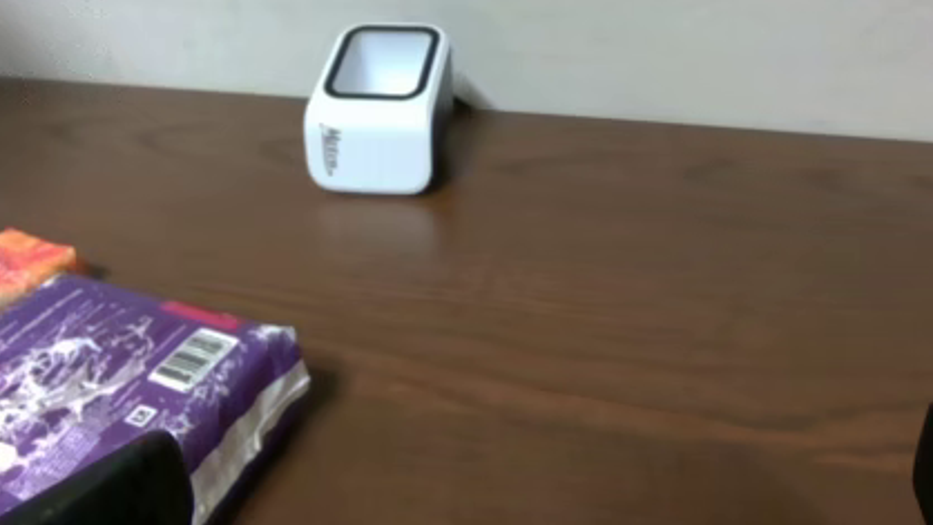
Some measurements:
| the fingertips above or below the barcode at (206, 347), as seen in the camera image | Below. |
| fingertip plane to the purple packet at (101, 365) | 6 in. |
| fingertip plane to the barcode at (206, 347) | 6 in. |
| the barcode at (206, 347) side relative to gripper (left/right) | Left. |
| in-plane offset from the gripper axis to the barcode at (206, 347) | Left by 5 in; down by 4 in. |
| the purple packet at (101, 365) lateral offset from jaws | Left by 6 in. |
